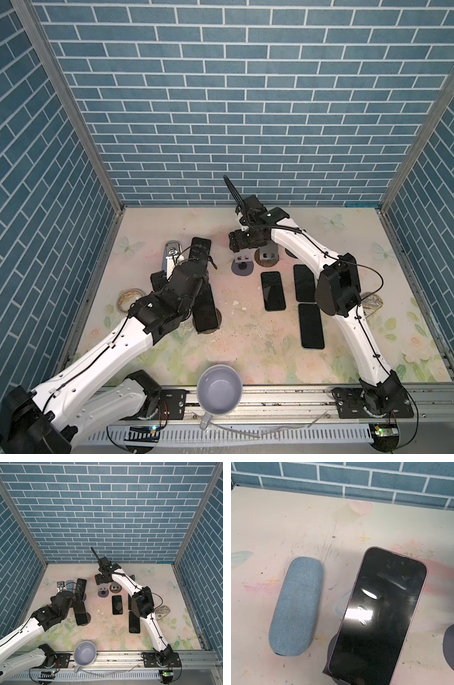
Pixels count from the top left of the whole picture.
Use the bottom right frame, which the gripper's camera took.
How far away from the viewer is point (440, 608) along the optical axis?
14.30 inches

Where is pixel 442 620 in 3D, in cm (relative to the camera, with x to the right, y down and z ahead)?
(15.7, 7.1, 35.0)

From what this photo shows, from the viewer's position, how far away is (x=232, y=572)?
39.8 centimetres

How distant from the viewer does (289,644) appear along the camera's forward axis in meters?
0.292

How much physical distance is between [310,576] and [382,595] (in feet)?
0.489

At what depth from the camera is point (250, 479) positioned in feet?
1.921

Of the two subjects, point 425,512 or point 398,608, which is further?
point 425,512

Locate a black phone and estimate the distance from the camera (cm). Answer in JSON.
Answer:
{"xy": [378, 619], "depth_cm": 24.3}

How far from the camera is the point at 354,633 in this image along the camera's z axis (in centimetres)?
24.6

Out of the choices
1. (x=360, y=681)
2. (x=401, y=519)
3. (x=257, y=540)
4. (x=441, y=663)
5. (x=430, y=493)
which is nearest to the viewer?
(x=360, y=681)

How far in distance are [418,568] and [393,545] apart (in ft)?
0.686

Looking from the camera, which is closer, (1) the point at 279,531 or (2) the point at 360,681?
(2) the point at 360,681

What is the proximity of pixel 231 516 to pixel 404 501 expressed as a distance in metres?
0.405

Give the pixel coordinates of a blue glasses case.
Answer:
(296, 607)

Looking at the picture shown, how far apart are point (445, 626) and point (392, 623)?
0.497 feet

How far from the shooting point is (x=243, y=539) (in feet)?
1.465

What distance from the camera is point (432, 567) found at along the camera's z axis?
1.361 ft

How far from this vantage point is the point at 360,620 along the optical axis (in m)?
0.246

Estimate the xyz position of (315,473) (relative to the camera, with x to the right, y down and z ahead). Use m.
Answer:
(-0.067, -0.221, 0.544)
